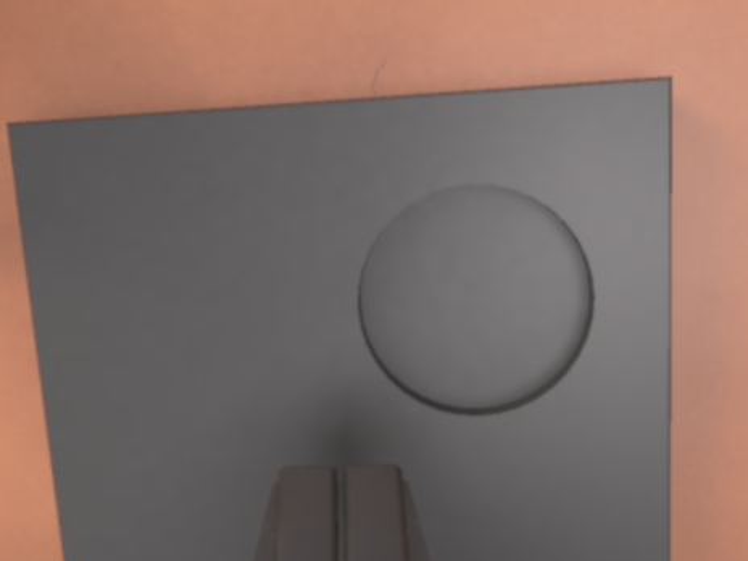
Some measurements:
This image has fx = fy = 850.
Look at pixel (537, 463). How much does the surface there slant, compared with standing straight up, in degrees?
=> 90°
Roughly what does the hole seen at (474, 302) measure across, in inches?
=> 1.3 inches
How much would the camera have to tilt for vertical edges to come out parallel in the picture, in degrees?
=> 81°
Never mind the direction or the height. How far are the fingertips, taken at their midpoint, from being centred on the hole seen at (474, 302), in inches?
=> 1.2 inches
